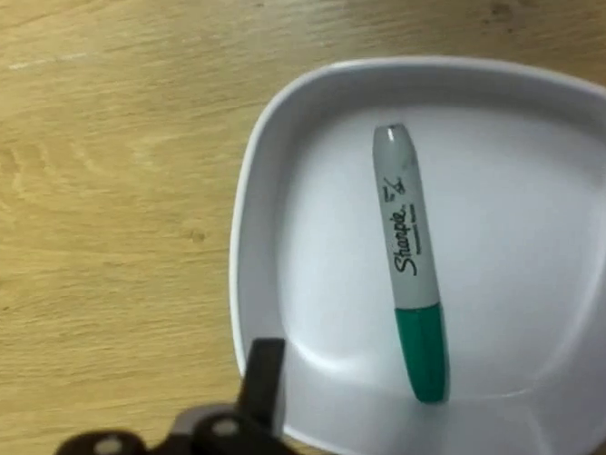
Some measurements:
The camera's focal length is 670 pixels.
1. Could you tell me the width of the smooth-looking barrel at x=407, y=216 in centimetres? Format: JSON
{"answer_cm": 2.3}
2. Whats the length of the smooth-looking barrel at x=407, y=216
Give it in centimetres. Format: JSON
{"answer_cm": 14.4}
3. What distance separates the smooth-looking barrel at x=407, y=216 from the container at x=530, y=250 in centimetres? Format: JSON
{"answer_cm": 6.2}
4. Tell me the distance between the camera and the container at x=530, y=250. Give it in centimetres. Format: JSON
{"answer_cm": 32.7}
